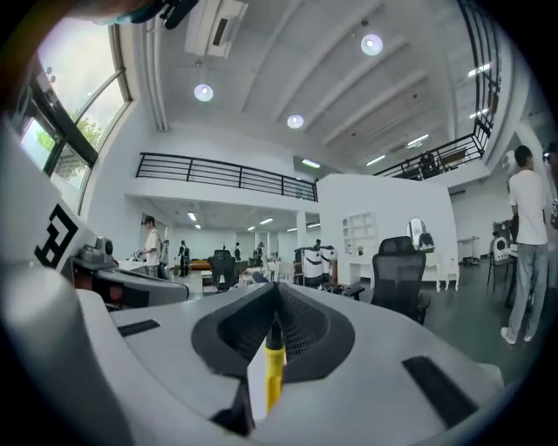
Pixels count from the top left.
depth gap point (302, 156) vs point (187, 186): 2.15 m.
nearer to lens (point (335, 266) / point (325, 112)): Point (335, 266).
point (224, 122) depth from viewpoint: 3.72 m.
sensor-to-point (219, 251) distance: 2.21 m.
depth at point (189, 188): 2.93 m.
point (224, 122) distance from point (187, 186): 2.69 m.
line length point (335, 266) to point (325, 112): 5.52 m.
